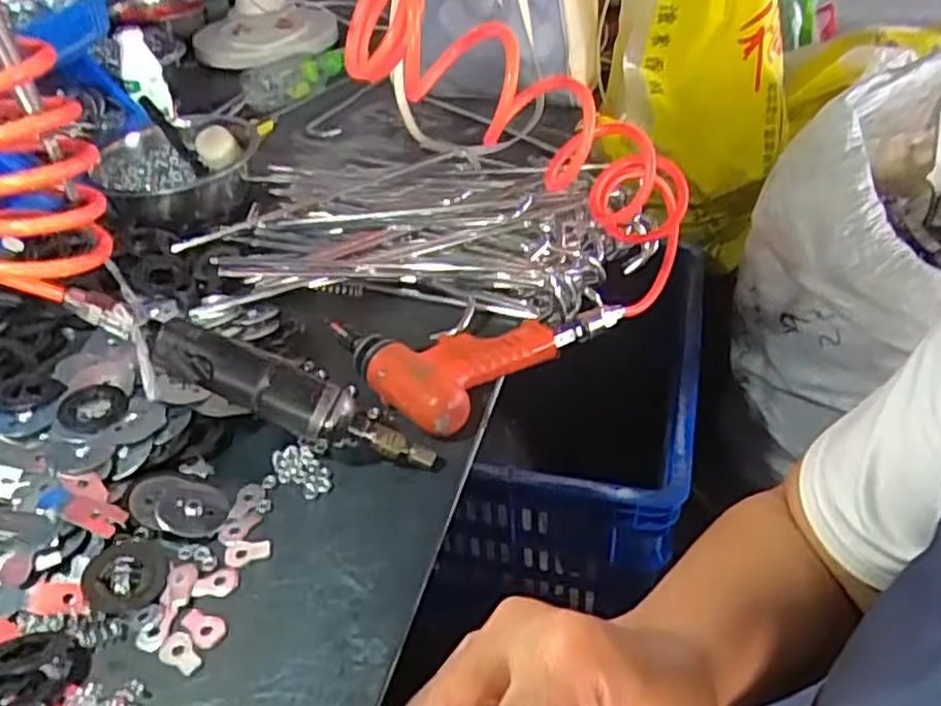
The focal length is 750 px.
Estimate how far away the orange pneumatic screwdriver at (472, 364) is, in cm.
61.9
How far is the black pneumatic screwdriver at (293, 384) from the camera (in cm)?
51.0
